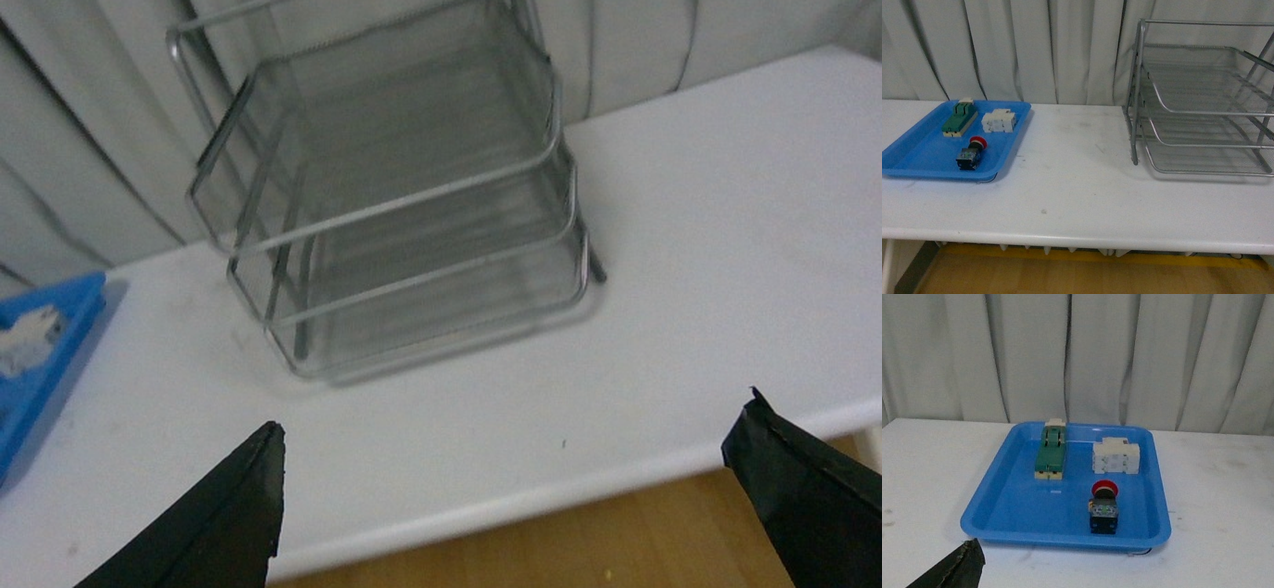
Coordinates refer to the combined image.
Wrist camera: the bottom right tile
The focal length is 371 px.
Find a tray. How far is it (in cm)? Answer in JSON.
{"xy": [1015, 506], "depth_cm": 53.0}
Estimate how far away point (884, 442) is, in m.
0.682
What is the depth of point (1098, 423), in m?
0.739
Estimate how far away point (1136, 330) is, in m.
0.641
